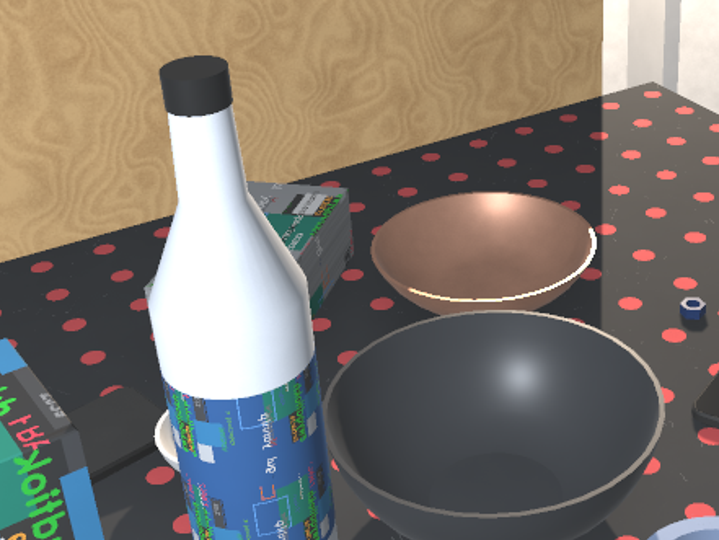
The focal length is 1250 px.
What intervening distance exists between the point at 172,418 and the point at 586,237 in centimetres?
40.9

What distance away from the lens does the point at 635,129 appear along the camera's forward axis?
1175 mm

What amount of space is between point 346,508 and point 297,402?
157 mm

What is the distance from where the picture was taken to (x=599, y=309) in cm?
91.0

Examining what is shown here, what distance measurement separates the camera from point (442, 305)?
868 mm

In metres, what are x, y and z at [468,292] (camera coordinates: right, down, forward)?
(0.082, 0.017, 0.938)

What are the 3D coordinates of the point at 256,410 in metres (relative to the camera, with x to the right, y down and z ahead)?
(-0.048, 0.066, 0.601)

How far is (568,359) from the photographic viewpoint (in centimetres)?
77.4

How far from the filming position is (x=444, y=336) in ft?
2.586

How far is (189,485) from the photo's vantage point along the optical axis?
2.101 feet

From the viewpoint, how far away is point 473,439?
0.781m

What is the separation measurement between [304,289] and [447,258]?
388mm

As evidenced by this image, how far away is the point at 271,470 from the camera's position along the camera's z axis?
24.43 inches

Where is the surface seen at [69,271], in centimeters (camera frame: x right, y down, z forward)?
(-23.2, 0.1, 102.7)

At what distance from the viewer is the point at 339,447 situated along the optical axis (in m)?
0.715

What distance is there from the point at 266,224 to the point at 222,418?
0.310ft
